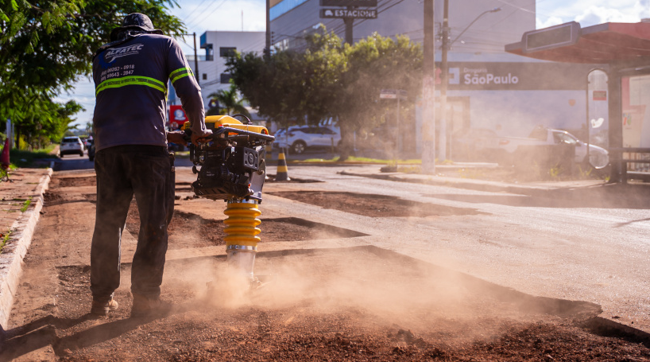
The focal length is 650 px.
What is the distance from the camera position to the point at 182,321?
3.61m

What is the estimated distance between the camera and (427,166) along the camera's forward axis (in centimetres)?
1836

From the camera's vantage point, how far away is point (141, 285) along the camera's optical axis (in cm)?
373

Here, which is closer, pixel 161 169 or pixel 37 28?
pixel 161 169

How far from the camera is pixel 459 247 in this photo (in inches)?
242

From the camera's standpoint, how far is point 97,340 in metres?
3.35

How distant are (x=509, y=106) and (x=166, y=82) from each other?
42.9m

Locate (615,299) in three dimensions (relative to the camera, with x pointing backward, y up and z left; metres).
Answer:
(-4.07, -0.74, -1.81)

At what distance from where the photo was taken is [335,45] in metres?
33.8

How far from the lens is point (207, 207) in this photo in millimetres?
9376

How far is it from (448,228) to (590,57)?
30.2ft

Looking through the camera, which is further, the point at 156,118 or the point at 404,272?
the point at 404,272

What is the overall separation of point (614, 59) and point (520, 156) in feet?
12.7

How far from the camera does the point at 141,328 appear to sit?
3514 mm

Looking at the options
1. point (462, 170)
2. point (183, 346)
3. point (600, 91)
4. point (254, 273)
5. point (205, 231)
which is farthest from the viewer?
point (462, 170)

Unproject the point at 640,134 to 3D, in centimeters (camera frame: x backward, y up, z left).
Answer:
(-1457, 106, -709)

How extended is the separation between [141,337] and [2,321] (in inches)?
33.3

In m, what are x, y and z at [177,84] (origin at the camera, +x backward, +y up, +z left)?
(-3.71, 0.56, 0.85)

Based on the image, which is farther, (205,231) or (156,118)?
(205,231)

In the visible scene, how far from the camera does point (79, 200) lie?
1112cm

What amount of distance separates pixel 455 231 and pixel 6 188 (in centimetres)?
869

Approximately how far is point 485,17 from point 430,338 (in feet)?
193

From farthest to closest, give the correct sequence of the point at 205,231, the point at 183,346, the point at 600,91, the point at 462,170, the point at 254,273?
1. the point at 462,170
2. the point at 600,91
3. the point at 205,231
4. the point at 254,273
5. the point at 183,346
